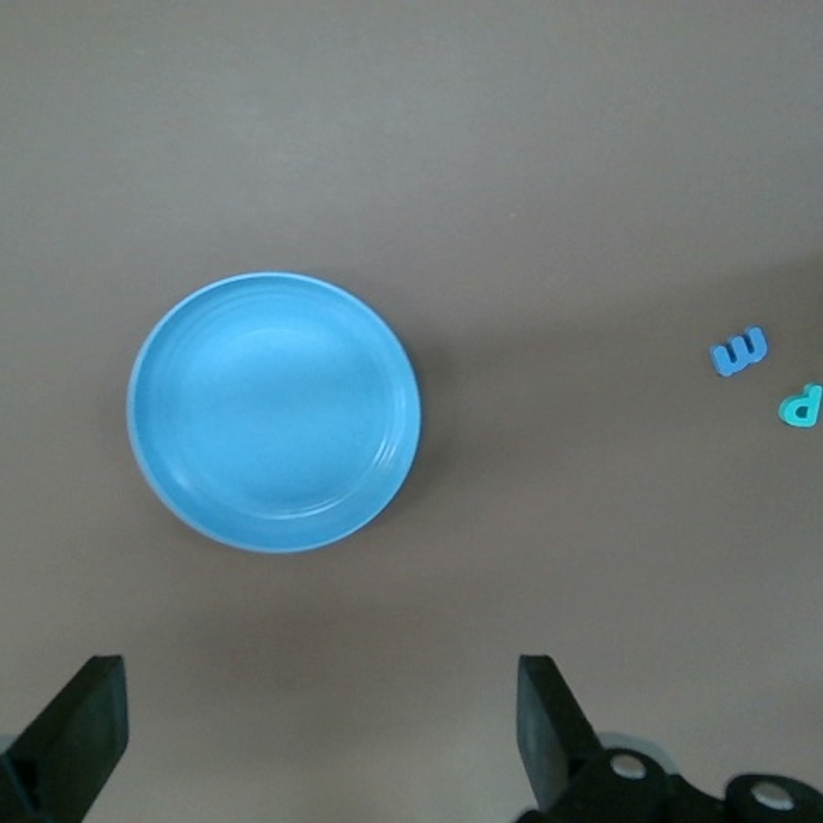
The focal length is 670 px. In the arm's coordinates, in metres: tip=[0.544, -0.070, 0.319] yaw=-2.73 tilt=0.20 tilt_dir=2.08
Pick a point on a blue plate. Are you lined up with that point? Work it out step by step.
Blue plate: at (275, 403)
Going straight down, the gripper lands at: (341, 381)
Gap right in the image ≈ -0.047 m
Gap up in the image ≈ -0.015 m
Image right, in the arm's axes = (cos(yaw), sin(yaw)) = (cos(-2.73), sin(-2.73)) = (-0.916, -0.400)
Image up, in the arm's axes = (-sin(yaw), cos(yaw)) = (0.400, -0.916)
Move = gap right * image right + gap up * image up = -0.047 * (-0.916, -0.400) + (-0.015) * (0.400, -0.916) = (0.037, 0.033) m
New position = tip + move = (0.544, -0.070) + (0.037, 0.033) = (0.581, -0.037) m
Length of the move = sqrt(0.037^2 + 0.033^2) = 0.050 m
Lined up (within 0.02 m)? 0.050 >= 0.02, so no
